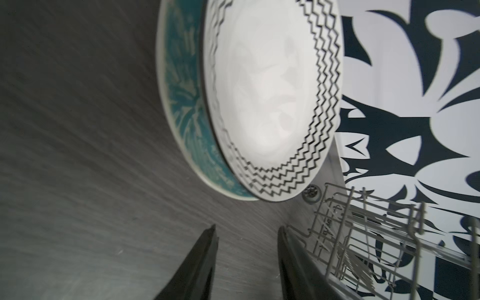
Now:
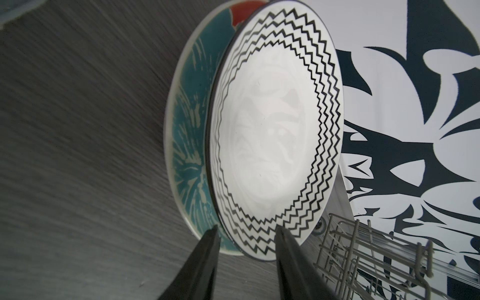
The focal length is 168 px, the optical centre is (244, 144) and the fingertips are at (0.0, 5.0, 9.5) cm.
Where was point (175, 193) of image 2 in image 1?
[169, 114]
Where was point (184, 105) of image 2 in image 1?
[177, 21]
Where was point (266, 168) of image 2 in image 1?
[267, 120]
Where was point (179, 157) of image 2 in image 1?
[171, 74]
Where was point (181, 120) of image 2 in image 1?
[174, 36]
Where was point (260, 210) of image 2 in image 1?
[257, 160]
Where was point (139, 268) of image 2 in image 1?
[132, 200]
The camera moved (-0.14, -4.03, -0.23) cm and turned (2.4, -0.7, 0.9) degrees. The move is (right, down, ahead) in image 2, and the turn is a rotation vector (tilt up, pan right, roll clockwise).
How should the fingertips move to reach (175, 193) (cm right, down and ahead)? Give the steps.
Same point in image 1: (169, 114)
Lens distortion: small
Without the rotation = (169, 114) rotated by (-2.4, 0.7, -0.9) degrees = (172, 123)
Shift in y = 123 − 193 = -70 px
Pixels from centre = 123 − 144 = -21 px
Depth = (focal length × move down − pixels from centre × move ahead) / shift = (168 × (-4.03) − (-21) × (-0.23)) / (-70) = (-677.04 − 4.83) / (-70) = -681.87 / (-70) = 9.7 cm
Right of the camera = (x − centre x) × depth / focal length = (175 − 244) × 9.7 / 168 = -4.0 cm
Down from the camera = (y − centre y) × depth / focal length = (193 − 144) × 9.7 / 168 = 2.8 cm
From the fingertips = (right, down, depth) − fingertips = (-4.0, 2.8, 9.7) − (0.0, 5.0, 9.5) = (-4.0, -2.2, 0.2) cm
Between the fingers? no
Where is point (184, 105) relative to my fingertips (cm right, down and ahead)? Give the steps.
Same point in image 1: (177, 21)
Lens distortion: small
Without the rotation = (177, 21) rotated by (-2.4, 0.7, -0.9) degrees = (179, 33)
Shift in y = 33 − 105 = -72 px
Pixels from centre = 33 − 144 = -111 px
Depth = (focal length × move down − pixels from centre × move ahead) / shift = (168 × (-4.03) − (-111) × (-0.23)) / (-72) = (-677.04 − 25.53) / (-72) = -702.57 / (-72) = 9.8 cm
Right of the camera ≈ -3.5 cm
Down from the camera ≈ -2.1 cm
From the fingertips = (right, down, depth) − fingertips = (-3.5, -2.1, 9.8) − (0.0, 5.0, 9.5) = (-3.5, -7.1, 0.3) cm
Between the fingers? no
